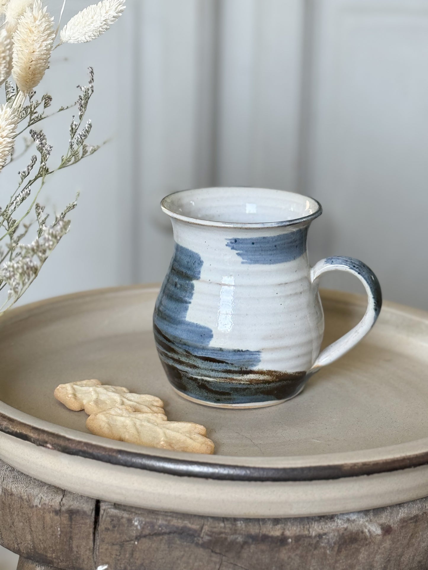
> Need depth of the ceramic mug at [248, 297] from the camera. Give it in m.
That's 0.525 m.
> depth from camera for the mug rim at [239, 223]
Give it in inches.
It's roughly 20.1 in from the lens.
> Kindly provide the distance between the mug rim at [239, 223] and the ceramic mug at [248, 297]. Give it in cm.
Estimated: 4.2 cm.
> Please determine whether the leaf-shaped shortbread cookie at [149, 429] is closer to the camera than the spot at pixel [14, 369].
yes
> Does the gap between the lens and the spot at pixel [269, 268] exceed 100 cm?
no
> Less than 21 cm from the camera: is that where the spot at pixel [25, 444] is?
no
